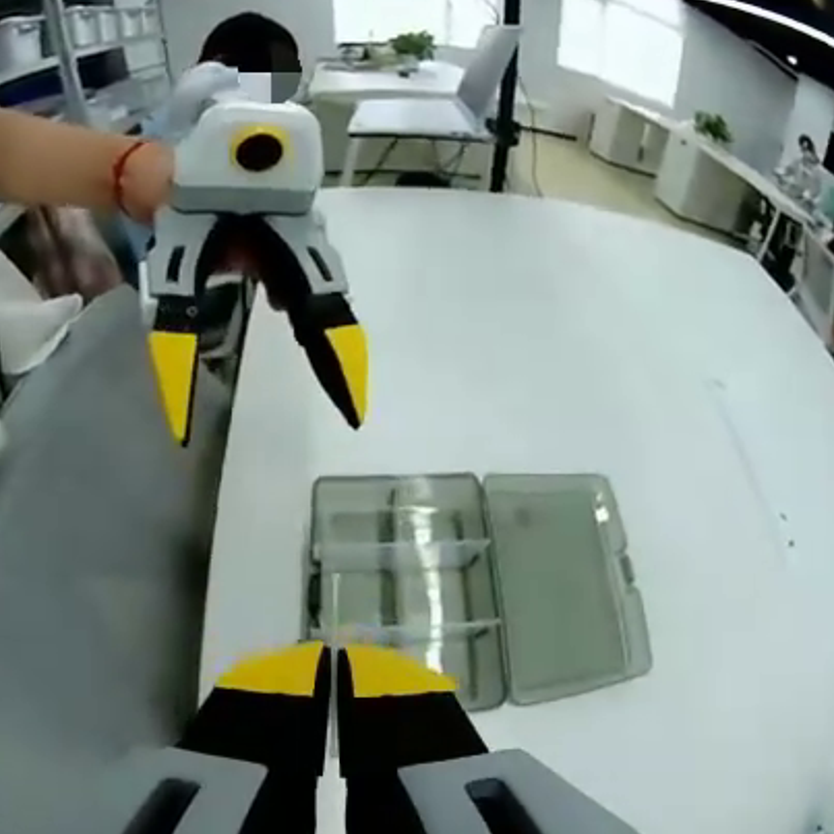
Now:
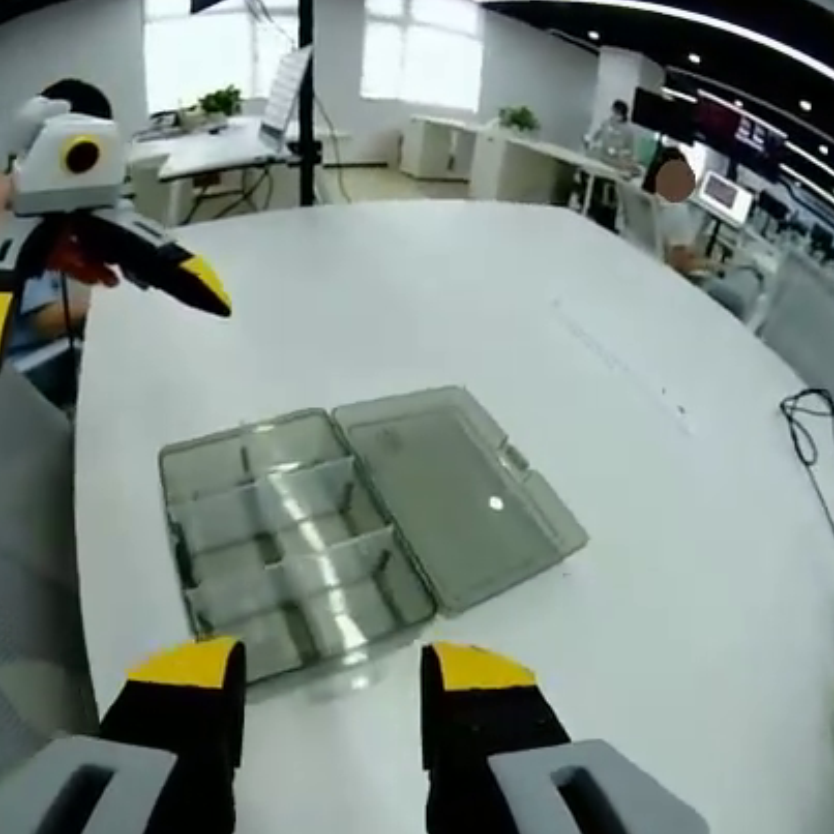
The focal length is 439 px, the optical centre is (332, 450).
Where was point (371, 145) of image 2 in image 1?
[564, 118]
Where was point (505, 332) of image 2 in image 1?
[664, 407]
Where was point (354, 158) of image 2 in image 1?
[547, 126]
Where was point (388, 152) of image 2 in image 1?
[579, 126]
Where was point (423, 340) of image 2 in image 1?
[586, 398]
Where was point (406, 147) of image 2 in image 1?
[598, 128]
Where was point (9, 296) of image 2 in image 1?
[191, 338]
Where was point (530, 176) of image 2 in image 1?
[718, 191]
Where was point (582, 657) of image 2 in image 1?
[601, 760]
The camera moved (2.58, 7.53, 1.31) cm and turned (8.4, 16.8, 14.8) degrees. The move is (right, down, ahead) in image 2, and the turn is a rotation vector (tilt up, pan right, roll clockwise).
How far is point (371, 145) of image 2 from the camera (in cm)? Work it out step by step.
Match in image 1: (564, 118)
Lens distortion: too large to triangulate
Estimated depth ≈ 409.2 cm
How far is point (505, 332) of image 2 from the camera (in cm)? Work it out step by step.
Match in image 1: (664, 407)
Lens distortion: too large to triangulate
Estimated depth ≈ 46.5 cm
